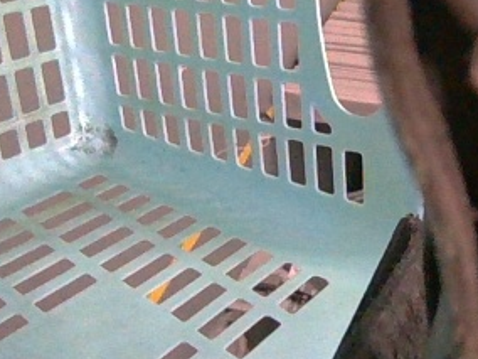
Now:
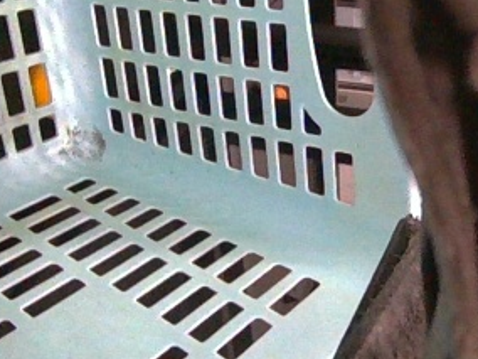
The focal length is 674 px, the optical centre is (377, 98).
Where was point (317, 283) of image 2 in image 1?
[326, 282]
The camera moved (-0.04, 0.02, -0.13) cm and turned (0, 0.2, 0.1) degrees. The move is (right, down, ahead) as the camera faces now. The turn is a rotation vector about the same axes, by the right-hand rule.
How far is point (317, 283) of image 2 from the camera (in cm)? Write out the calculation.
Same point in image 1: (326, 282)
Lens distortion: small
Without the rotation = (326, 282) rotated by (0, -0.2, -0.1) degrees = (324, 282)
Disparity in x = 324 - 317 = 7 px, too small to triangulate
Depth by eye ≈ 28.5 cm
